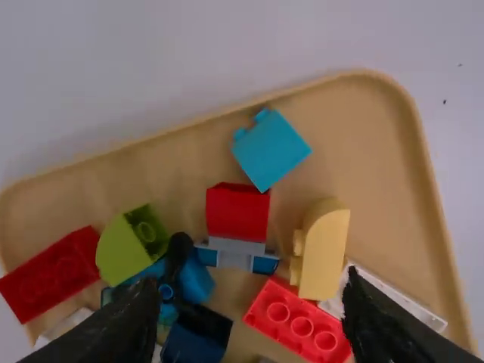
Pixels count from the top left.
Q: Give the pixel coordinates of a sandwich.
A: No sandwich in view, so I can't say.
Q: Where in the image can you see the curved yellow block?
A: (325, 249)
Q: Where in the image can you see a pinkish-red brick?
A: (299, 321)
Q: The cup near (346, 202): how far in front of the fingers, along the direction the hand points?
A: I can't tell, because I don't see any cup.
